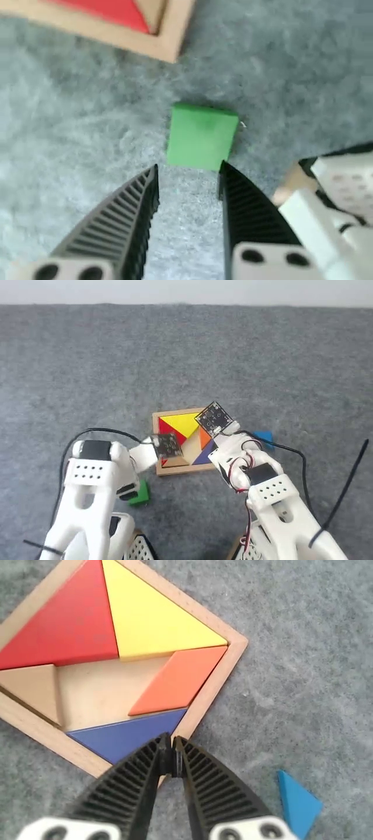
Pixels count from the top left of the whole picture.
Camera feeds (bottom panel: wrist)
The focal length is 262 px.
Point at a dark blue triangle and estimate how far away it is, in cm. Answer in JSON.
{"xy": [125, 738], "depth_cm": 14.9}
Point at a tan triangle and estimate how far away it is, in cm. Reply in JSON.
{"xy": [35, 688], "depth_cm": 14.1}
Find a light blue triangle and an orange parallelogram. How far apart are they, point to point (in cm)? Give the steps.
Light blue triangle: at (297, 802), depth ~ 16.8 cm
Orange parallelogram: at (178, 679), depth ~ 16.0 cm
Gap in the image plane ~ 10.8 cm
Depth gap = 16.8 - 16.0 = 0.8 cm
Distance = sqrt(gap in the image plane**2 + depth gap**2) = sqrt(10.8**2 + 0.8**2) = 10.8 cm
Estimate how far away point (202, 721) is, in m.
0.168
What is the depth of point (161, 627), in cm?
16.3
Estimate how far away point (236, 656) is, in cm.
17.2
